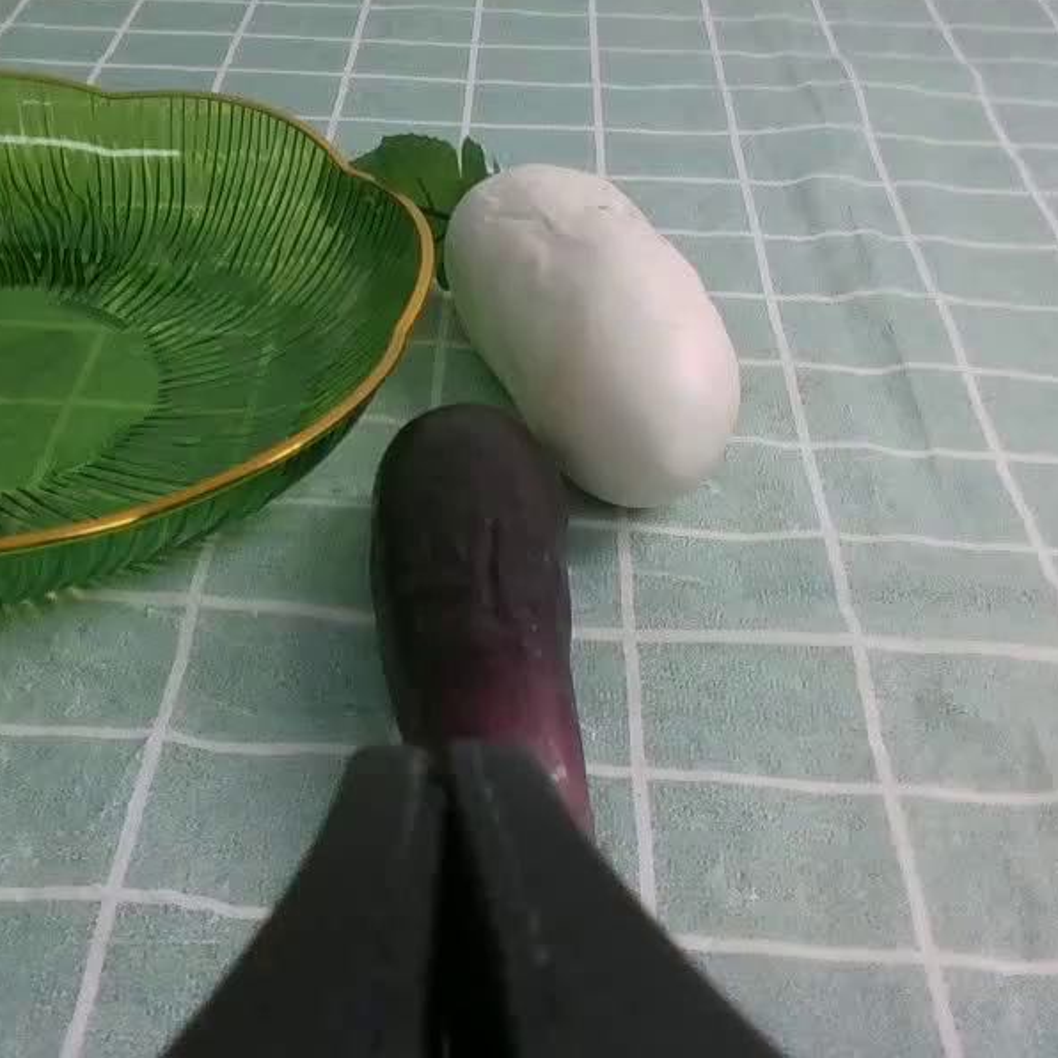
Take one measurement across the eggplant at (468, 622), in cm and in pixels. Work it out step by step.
Actual span ≈ 3.8 cm
Opposite edges: (379, 628), (571, 617)
Span in pixels = √((571 - 379)² + (628 - 617)²) = 192 px
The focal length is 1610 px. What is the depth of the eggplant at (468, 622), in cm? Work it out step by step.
Depth = focal length · actual span / span in pixels = 1610 · 3.8 / 192 = 31.9 cm
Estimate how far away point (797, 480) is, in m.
0.403
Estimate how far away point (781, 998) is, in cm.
27.5
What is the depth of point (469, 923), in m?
0.096
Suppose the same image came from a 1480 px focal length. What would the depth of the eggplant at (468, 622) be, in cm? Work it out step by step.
Depth = focal length · actual span / span in pixels = 1480 · 3.8 / 192 = 29.3 cm
